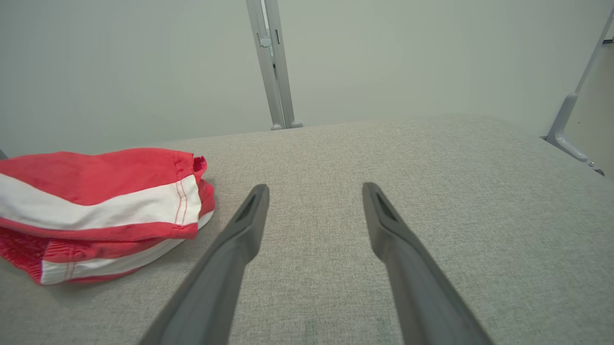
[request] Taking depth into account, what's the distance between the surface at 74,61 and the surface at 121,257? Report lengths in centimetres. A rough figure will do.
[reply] 71 centimetres
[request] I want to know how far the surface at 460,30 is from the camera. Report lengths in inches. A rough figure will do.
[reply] 24 inches
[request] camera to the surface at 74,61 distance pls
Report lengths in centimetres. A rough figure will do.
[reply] 59 centimetres
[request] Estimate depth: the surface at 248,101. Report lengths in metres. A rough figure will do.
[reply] 0.68 metres
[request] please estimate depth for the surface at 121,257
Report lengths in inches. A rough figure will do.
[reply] 7 inches
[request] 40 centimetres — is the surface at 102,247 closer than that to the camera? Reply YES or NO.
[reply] YES
